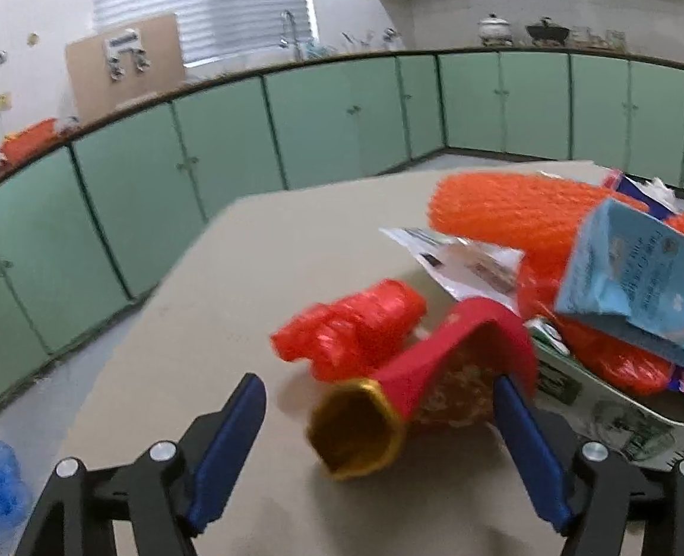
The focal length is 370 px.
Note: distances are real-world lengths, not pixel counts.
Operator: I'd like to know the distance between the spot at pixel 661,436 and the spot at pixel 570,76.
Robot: 2.27 meters
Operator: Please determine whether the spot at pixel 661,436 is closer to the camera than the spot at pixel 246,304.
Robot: Yes
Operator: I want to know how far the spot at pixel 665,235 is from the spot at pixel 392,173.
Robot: 2.21 meters
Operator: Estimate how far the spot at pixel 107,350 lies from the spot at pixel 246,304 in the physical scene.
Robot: 1.30 meters
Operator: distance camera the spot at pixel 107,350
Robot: 1.22 meters
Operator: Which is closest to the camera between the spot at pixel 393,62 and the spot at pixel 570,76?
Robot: The spot at pixel 570,76
